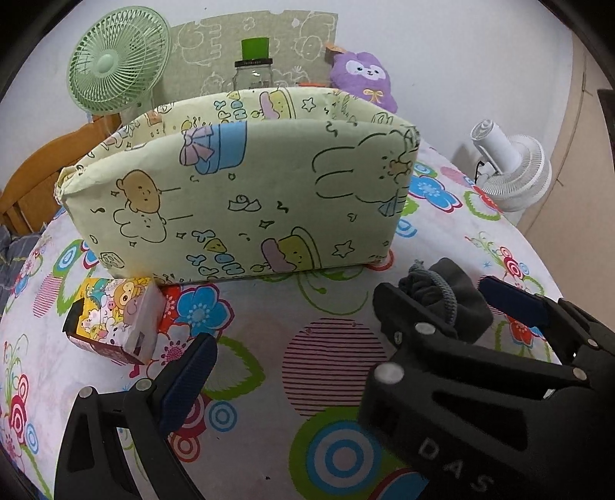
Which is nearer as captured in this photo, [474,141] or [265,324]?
[265,324]

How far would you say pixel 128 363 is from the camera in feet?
0.345

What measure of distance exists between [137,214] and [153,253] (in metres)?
0.028

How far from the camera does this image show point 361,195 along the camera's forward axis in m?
0.112

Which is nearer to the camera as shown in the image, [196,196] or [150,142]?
[150,142]

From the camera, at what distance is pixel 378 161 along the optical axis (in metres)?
0.097

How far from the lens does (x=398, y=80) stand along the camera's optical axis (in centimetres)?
44.3

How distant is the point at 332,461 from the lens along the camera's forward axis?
0.277 feet

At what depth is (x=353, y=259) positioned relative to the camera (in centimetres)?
14.9

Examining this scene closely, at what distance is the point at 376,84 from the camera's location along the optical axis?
36.2 cm

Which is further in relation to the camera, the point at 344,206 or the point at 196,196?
the point at 344,206

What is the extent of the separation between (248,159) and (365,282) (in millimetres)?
107

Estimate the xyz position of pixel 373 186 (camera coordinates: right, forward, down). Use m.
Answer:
(0.031, 0.108, -0.040)

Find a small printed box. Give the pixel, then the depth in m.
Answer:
(115, 327), 0.097 m

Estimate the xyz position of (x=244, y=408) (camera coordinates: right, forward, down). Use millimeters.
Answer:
(-33, 101, 70)

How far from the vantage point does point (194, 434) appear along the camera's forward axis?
0.087 meters

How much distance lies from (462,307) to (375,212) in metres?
0.069

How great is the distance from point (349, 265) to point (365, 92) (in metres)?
0.416
